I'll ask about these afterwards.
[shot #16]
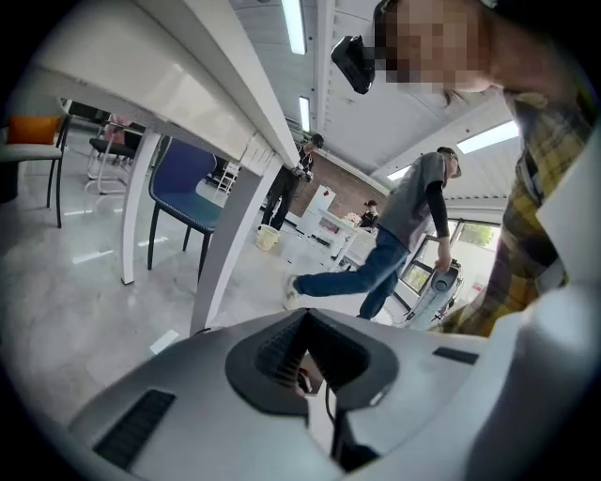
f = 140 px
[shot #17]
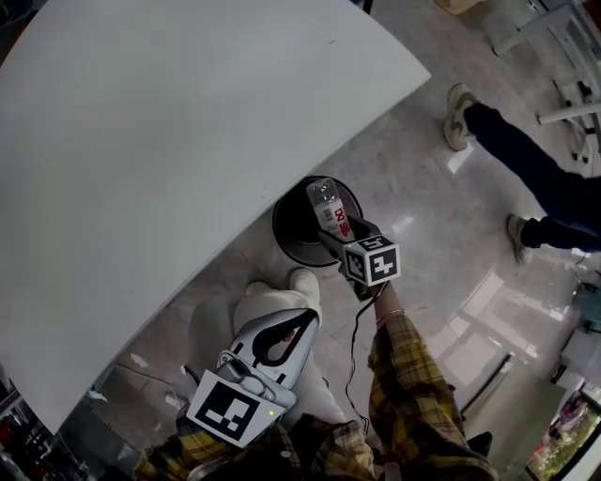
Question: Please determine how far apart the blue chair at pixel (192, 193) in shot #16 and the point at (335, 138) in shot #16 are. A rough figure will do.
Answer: 384 cm

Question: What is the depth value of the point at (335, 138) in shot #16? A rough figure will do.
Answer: 330 cm

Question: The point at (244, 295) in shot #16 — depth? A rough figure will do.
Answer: 88 cm

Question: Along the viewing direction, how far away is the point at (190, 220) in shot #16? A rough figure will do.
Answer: 52 cm

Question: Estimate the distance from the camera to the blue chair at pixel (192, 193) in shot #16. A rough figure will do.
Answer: 74 cm

